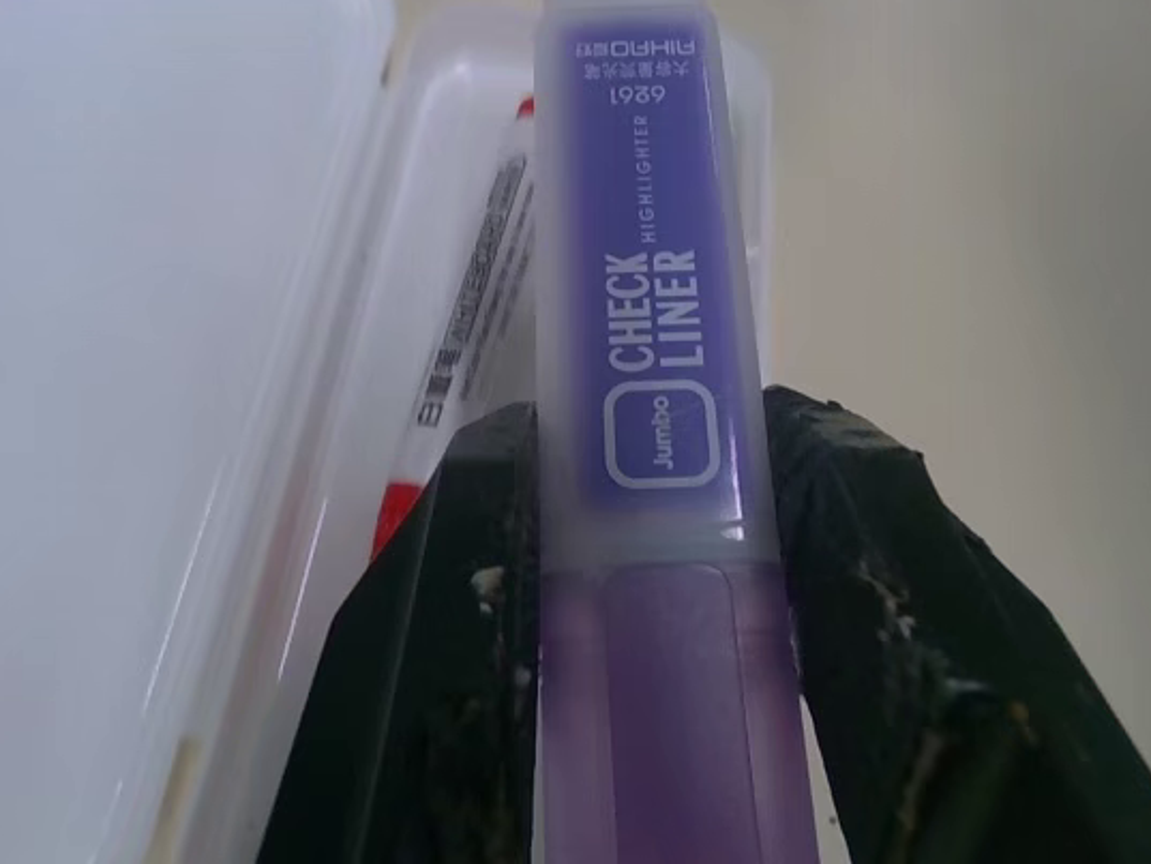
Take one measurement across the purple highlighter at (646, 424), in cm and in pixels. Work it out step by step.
Actual size: about 2.5 cm
Endpoints: (540, 427), (760, 422)
Size in the image = sqrt((760 - 540)^2 + (427 - 422)^2) = 220 px
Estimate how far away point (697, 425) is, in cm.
9.1
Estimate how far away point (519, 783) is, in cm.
6.8
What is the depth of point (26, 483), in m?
0.12
